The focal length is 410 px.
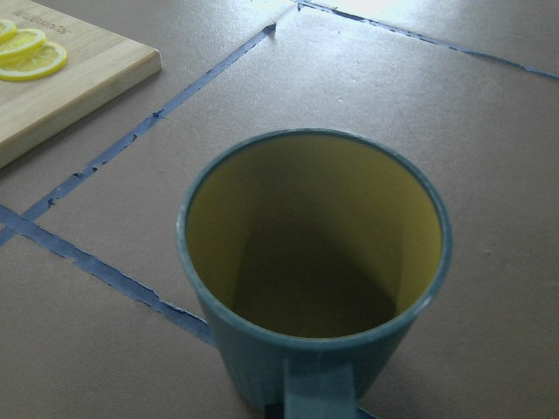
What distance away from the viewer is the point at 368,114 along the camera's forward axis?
1.104ft

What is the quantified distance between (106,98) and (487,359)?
31.2 centimetres

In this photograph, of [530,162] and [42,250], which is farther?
[530,162]

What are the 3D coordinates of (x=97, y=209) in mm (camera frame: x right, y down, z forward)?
(-112, -2, 249)

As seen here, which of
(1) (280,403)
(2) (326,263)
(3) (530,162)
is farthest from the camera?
(3) (530,162)

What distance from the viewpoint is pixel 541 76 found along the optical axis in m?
0.404

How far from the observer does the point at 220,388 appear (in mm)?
186

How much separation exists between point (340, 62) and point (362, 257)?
0.905 ft

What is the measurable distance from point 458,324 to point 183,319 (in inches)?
5.66

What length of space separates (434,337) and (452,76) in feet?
0.913

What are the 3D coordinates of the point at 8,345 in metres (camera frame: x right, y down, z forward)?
(-0.128, 0.063, 0.191)

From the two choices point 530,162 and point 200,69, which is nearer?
point 530,162

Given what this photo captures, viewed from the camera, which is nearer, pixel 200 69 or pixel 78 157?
pixel 78 157

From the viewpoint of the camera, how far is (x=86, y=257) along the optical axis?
0.742ft

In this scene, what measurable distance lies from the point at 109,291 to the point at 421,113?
0.276 meters

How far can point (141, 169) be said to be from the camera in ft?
0.903

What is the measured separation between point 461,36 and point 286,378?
466 mm

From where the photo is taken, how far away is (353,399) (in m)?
0.096

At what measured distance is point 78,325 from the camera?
200 mm

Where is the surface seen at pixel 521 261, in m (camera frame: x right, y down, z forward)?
(0.147, 0.030, 0.247)

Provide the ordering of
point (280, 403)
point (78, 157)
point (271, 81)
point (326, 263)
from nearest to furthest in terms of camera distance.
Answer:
point (280, 403), point (326, 263), point (78, 157), point (271, 81)

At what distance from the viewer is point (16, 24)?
36.0 centimetres

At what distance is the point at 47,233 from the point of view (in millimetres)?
235
